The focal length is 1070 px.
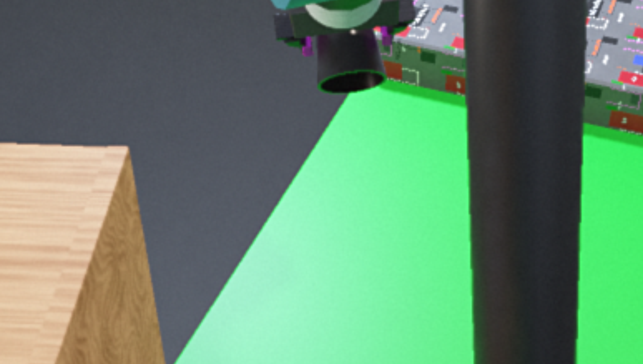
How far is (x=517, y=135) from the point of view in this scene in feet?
2.266

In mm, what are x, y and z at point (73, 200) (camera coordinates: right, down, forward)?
(-103, 8, 446)

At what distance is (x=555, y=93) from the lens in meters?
0.678

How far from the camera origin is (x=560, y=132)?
2.270 feet

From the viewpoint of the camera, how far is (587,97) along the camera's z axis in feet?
4.620

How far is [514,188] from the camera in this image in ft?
2.331

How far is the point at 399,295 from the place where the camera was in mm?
1202

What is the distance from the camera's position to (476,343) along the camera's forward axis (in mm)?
808

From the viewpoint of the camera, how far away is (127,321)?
481 millimetres

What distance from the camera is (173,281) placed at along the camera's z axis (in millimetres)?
2109
